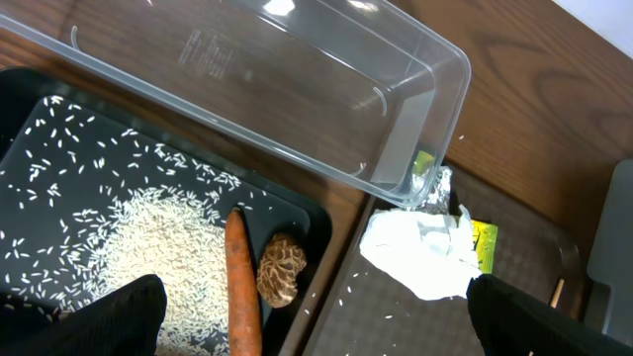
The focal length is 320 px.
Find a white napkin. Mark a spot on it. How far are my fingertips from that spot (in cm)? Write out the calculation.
Where the fingertips would meet: pixel (315, 292), depth ≈ 9.5 cm
White napkin: pixel (416, 243), depth ≈ 30.9 cm
Forward = object depth - fingertip depth = 30.9 - 9.5 = 21.4 cm
Right of the fingertips ≈ 9.5 cm
Down from the fingertips ≈ 2.9 cm
Distance = sqrt(forward^2 + right^2 + down^2) = sqrt(21.4^2 + 9.5^2 + 2.9^2) = 23.6 cm
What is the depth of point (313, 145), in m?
0.314
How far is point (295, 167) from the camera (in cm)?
31.1
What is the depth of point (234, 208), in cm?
29.2
